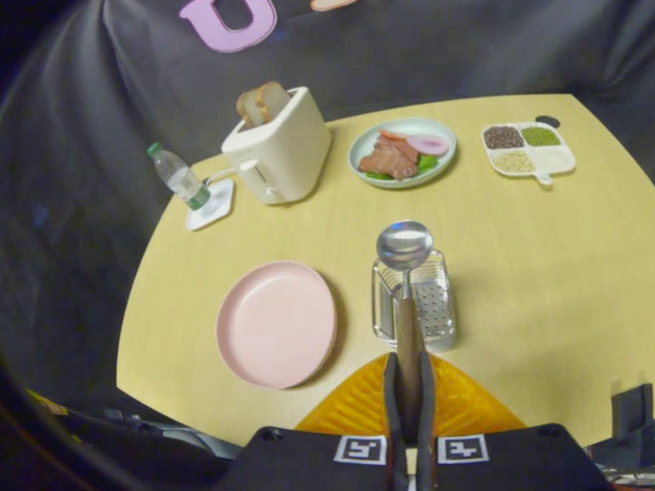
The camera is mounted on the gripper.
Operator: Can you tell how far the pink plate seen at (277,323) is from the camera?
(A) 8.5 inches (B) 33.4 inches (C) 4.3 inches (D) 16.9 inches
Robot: D
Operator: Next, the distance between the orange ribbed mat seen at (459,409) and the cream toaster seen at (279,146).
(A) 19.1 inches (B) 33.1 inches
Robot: A
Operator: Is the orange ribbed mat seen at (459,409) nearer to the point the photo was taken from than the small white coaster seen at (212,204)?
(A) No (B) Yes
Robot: B
